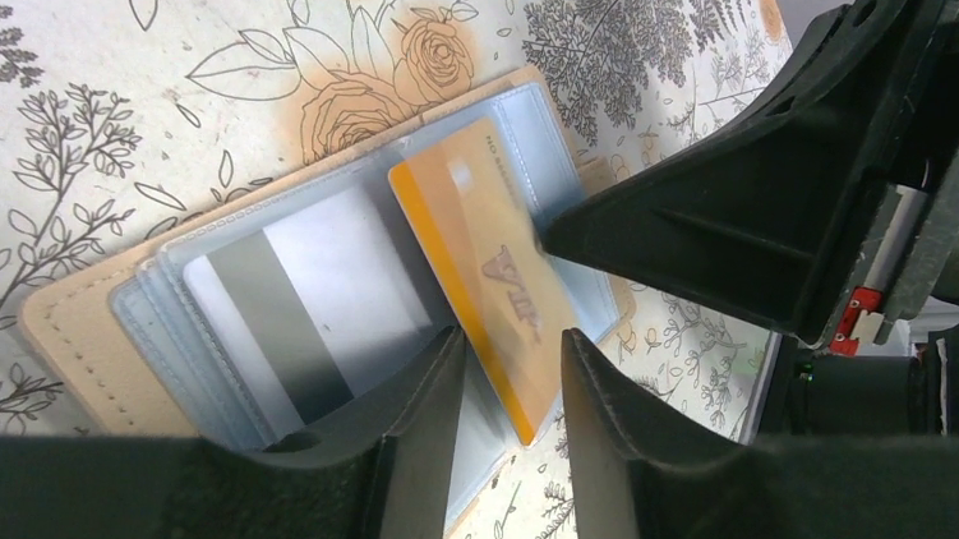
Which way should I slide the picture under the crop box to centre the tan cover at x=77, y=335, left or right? right
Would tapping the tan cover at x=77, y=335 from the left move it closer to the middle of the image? yes
